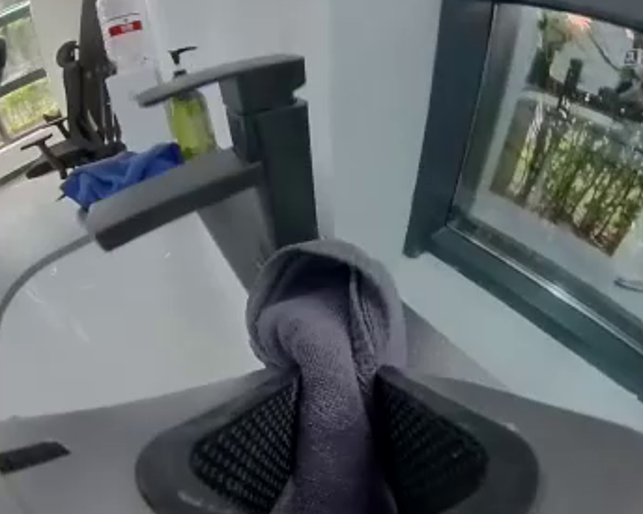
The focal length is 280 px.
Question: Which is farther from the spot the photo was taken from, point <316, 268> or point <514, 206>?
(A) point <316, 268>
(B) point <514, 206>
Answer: (B)

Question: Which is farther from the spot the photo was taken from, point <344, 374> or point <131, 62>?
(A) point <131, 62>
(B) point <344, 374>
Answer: (A)

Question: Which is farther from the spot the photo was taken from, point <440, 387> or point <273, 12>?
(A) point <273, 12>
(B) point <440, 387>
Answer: (A)

